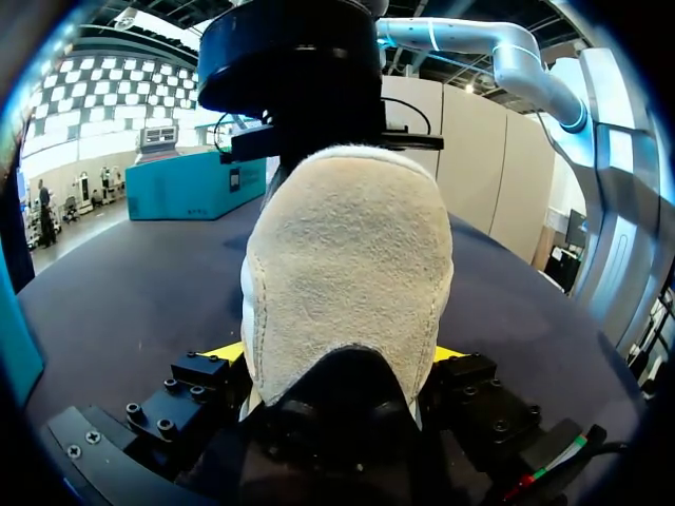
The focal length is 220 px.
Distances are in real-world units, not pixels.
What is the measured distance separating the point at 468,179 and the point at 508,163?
590 mm

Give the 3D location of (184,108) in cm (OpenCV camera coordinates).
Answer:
(-278.4, -276.7, 268.3)

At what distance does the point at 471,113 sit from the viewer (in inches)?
63.01

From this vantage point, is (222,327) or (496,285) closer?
(222,327)

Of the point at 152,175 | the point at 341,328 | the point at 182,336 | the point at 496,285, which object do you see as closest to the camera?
the point at 341,328

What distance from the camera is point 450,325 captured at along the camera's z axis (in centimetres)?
17.3

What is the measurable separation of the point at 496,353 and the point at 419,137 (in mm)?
173

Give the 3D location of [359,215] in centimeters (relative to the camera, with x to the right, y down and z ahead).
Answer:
(0.6, -1.1, 5.5)

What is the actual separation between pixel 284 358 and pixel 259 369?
11mm

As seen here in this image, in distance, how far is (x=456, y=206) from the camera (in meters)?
2.06

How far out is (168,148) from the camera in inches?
85.64

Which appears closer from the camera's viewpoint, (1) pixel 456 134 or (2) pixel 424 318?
(2) pixel 424 318

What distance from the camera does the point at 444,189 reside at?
2006 millimetres

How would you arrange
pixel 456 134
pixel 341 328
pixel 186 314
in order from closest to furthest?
1. pixel 341 328
2. pixel 186 314
3. pixel 456 134

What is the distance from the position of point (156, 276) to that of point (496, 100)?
5.55 metres

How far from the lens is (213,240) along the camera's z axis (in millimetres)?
306

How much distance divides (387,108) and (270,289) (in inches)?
91.75

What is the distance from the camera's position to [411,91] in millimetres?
1643

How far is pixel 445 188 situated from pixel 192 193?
2.23 meters

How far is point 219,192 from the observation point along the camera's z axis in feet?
1.34

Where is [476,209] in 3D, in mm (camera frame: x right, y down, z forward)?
(1523, -530, 2029)

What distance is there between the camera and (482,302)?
8.15 inches

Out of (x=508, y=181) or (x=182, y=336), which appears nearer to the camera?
(x=182, y=336)
